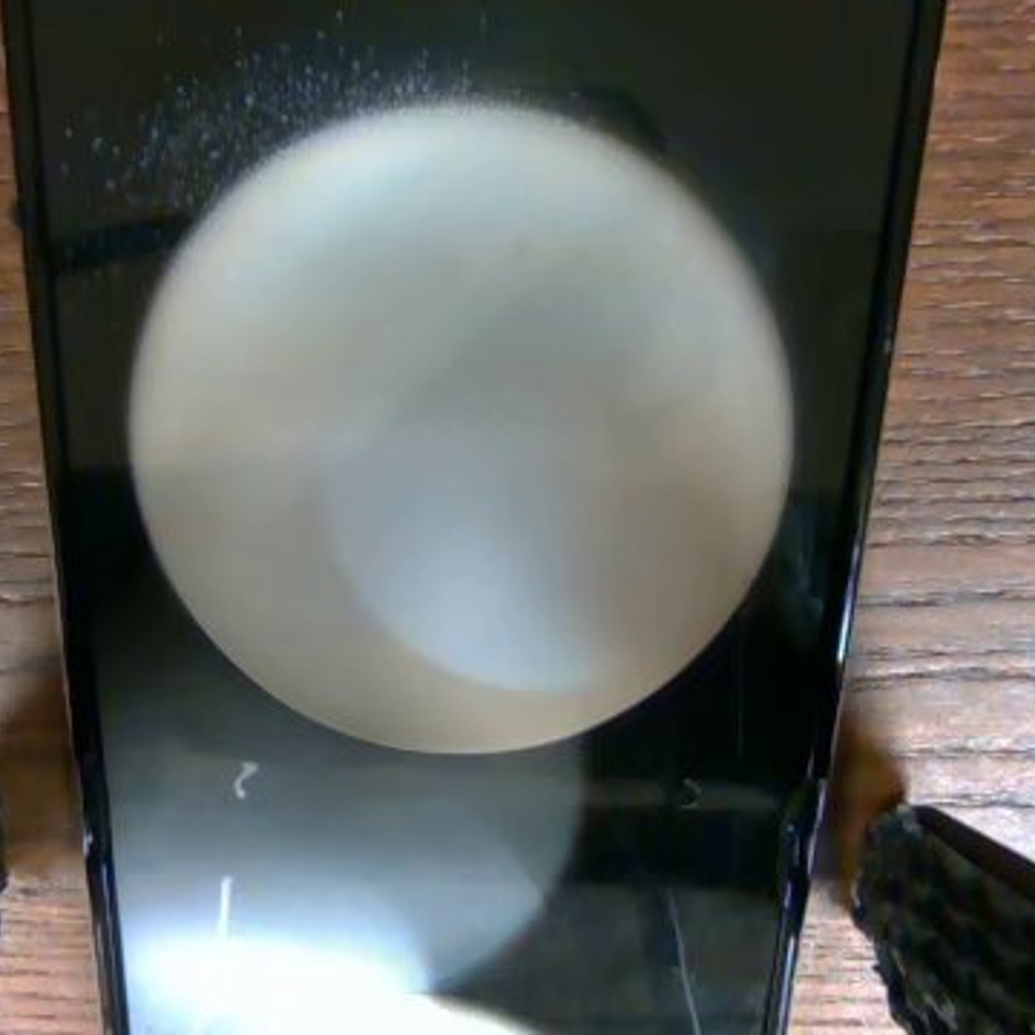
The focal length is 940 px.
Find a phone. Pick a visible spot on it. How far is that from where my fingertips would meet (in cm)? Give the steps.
Where the fingertips would meet: pixel (443, 850), depth ≈ 9.5 cm
Phone: pixel (556, 886), depth ≈ 9.8 cm
Forward = object depth − fingertip depth = 9.8 − 9.5 = 0.3 cm
Right of the fingertips ≈ 1.2 cm
Down from the fingertips ≈ 0.5 cm
Total distance = √(forward² + right² + down²) = √(0.3² + 1.2² + 0.5²) = 1.3 cm
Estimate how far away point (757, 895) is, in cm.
9.9
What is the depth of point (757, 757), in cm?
9.4
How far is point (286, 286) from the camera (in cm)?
8.2
